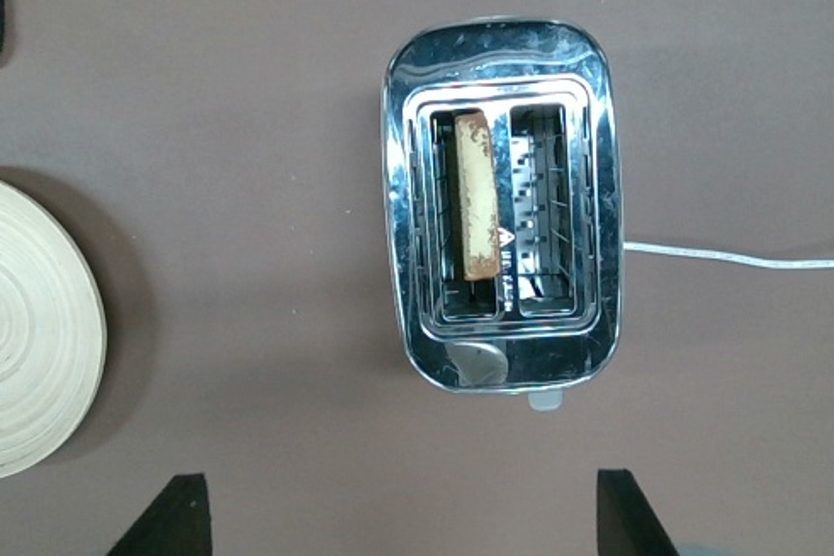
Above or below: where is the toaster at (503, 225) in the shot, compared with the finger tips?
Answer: Above.
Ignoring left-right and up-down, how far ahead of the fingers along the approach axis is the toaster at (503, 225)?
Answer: 0.277 m.
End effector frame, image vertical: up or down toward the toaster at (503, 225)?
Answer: Up.
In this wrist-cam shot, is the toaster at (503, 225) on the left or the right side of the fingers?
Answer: Right.
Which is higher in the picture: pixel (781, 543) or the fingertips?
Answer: The fingertips.
